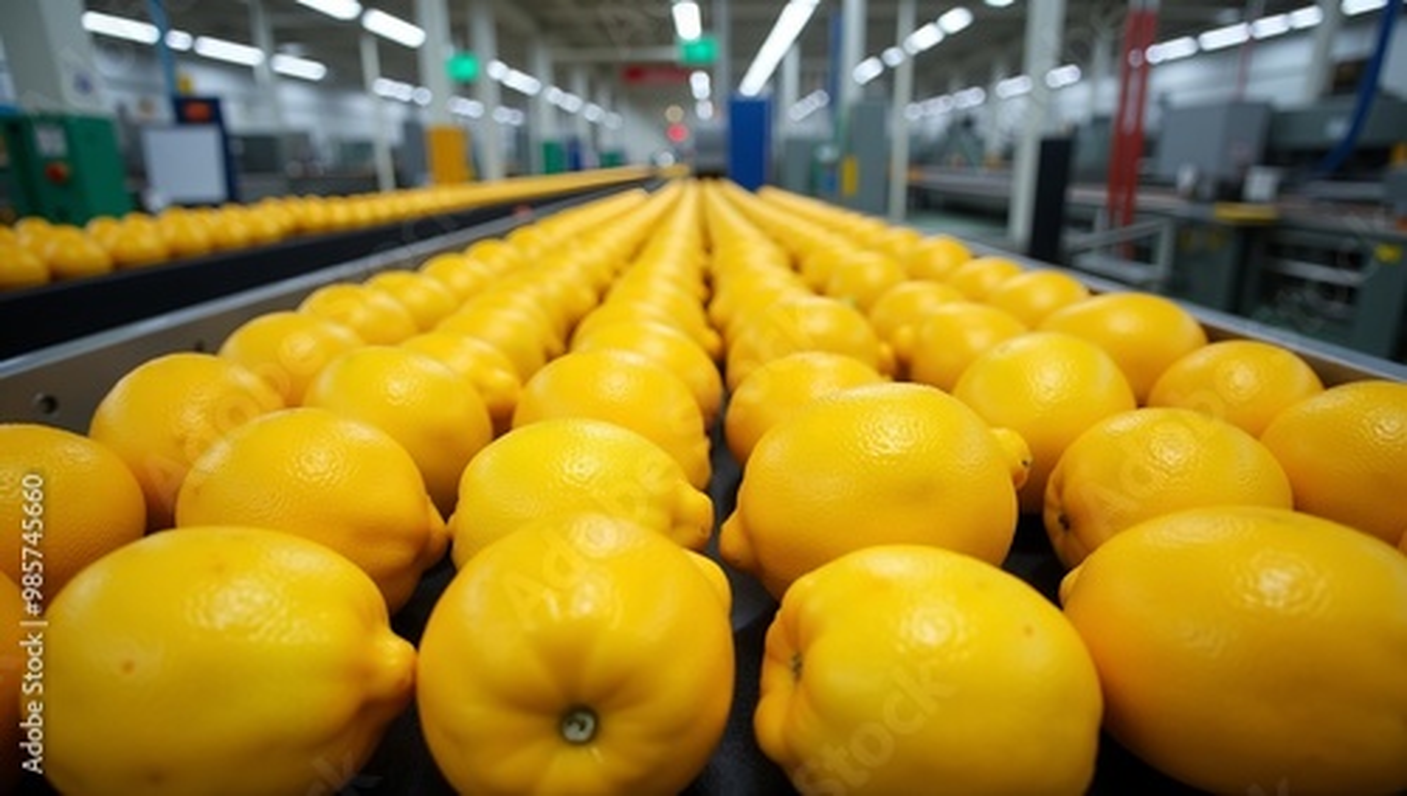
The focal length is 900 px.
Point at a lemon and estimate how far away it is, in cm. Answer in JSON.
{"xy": [870, 485], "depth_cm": 26.9}
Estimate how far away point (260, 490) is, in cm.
27.0
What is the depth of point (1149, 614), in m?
0.253
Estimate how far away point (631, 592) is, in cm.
24.9
